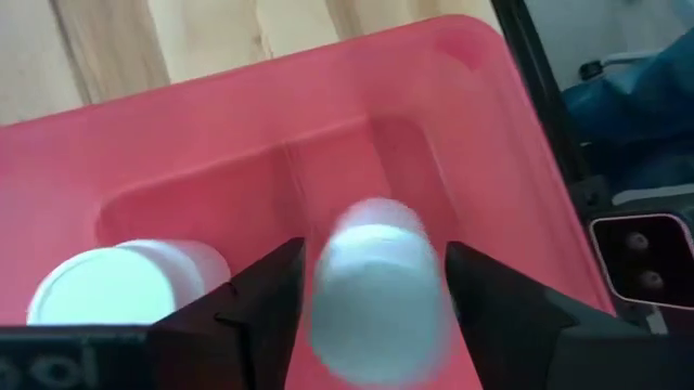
**Give me the depth of the surface at (602, 341). Tell me briefly.**
Close to 5.1 centimeters.

**Give me the depth of the surface at (286, 46). Tell me briefly.**
18.6 centimeters from the camera.

**Which sits further from the lens, the surface at (498, 112) or the surface at (150, 82)? Tell me briefly.**
I think the surface at (150, 82).

**Measure how far the surface at (52, 89) and the surface at (498, 112) are from each other. Tell me briefly.**
Around 20.1 centimeters.

**How far is the surface at (138, 216) from the surface at (286, 46)? Tell me briefly.**
approx 11.3 centimeters

**Please compare the surface at (411, 258) and the surface at (138, 216) and say which is nearer to the camera. Tell me briefly.**
That would be the surface at (411, 258).

**What's the depth to the surface at (52, 89)? Tell me briefly.**
16.5 centimeters.

